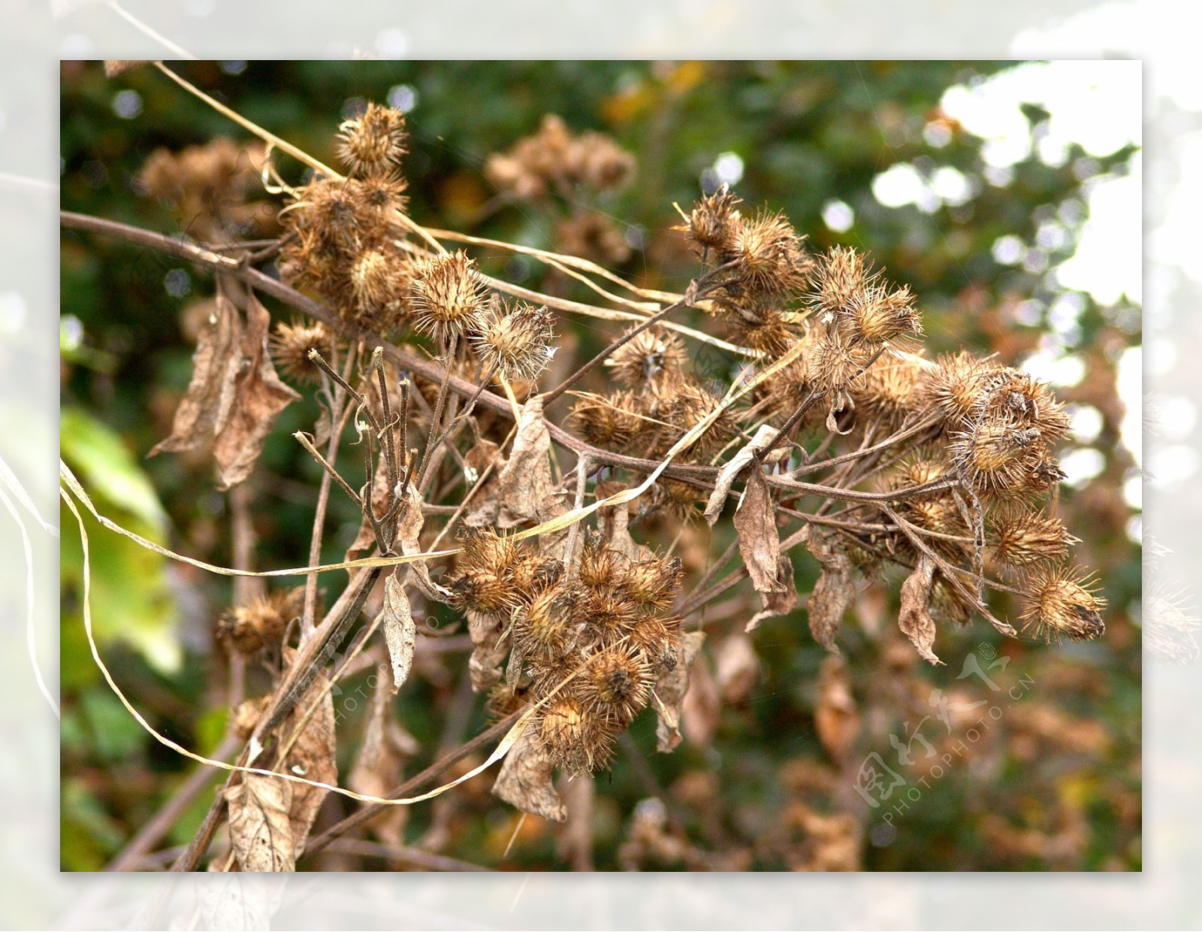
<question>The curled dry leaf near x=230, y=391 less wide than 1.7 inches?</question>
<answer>Yep</answer>
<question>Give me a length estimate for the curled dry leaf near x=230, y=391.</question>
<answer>2.2 inches</answer>
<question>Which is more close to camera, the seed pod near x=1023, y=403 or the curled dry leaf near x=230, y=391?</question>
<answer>The seed pod</answer>
